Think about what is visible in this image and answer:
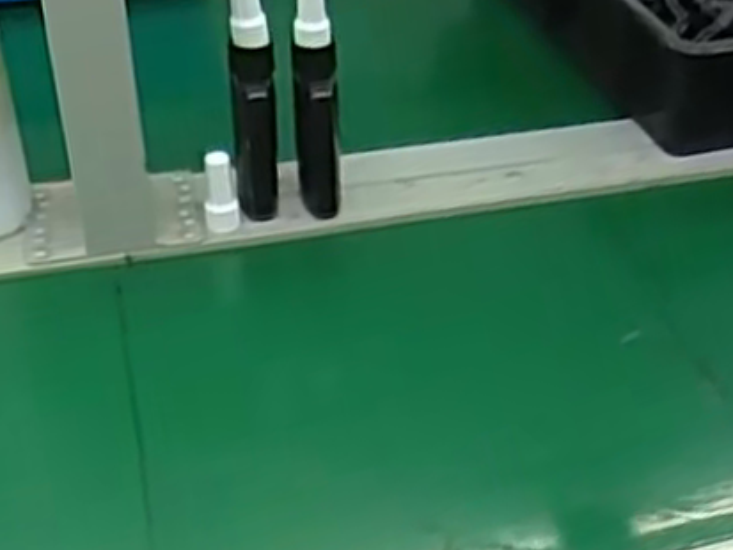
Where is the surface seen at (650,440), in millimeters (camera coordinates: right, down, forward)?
(279, 163, 1156)

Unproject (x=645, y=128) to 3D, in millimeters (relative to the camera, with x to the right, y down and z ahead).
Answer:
(202, -106, 849)

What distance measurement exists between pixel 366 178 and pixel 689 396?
483 millimetres

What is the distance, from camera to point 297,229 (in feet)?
2.520

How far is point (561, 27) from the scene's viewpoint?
930 millimetres

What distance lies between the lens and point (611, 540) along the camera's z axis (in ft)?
3.903

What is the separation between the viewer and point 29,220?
76.0 cm

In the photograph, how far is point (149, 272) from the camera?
0.755 m

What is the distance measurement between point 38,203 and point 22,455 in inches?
7.70

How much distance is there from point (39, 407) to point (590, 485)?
0.561 meters

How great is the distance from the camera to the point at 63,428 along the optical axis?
0.872 m

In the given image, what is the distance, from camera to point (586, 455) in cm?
117.3

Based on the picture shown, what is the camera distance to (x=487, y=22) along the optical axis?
111.9 centimetres

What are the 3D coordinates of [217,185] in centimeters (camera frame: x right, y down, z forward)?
(-8.7, -5.4, 74.9)

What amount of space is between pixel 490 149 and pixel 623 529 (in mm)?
531

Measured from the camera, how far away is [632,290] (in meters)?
1.093
